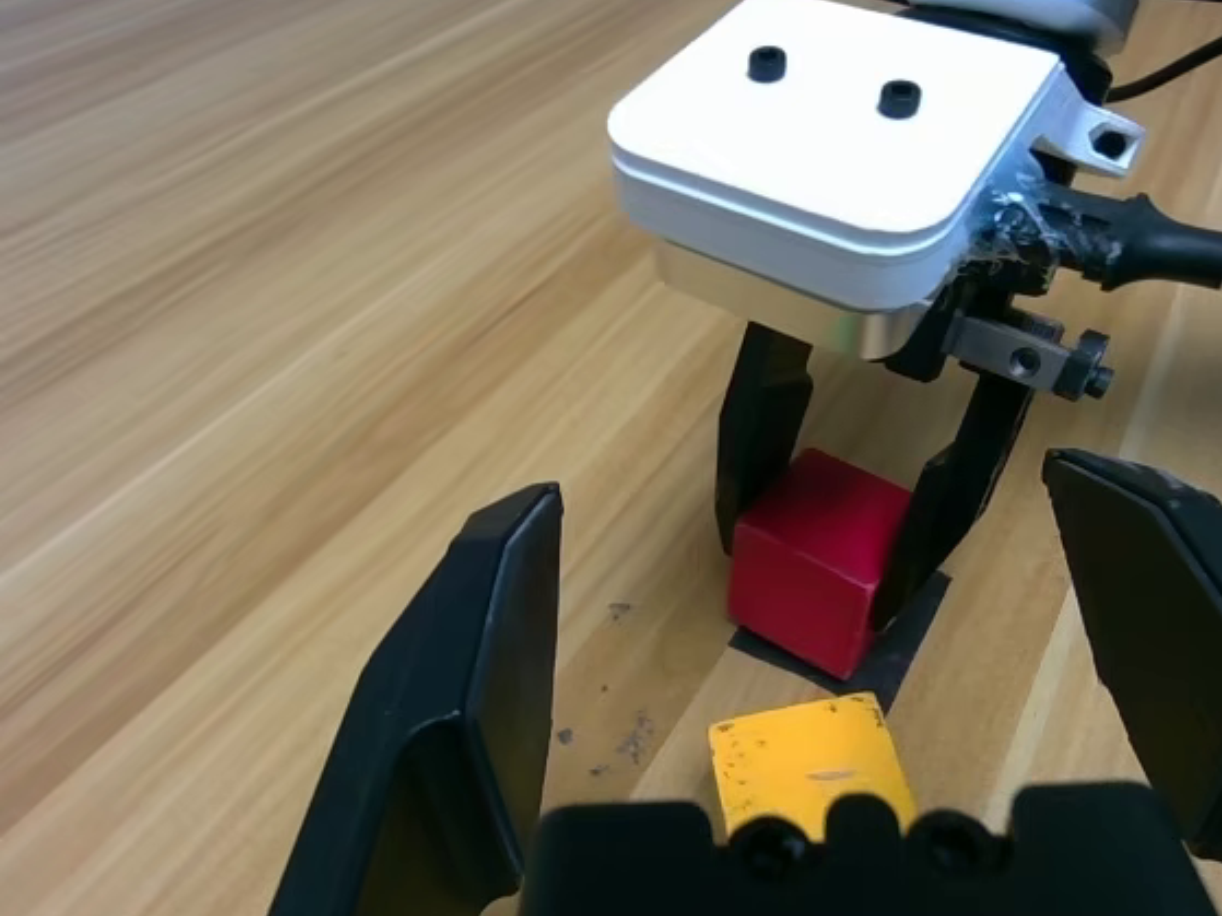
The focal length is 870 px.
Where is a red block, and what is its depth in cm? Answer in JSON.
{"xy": [814, 558], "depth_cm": 22.1}
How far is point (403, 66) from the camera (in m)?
0.529
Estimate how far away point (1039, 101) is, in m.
0.145
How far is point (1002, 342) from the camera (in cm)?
17.9
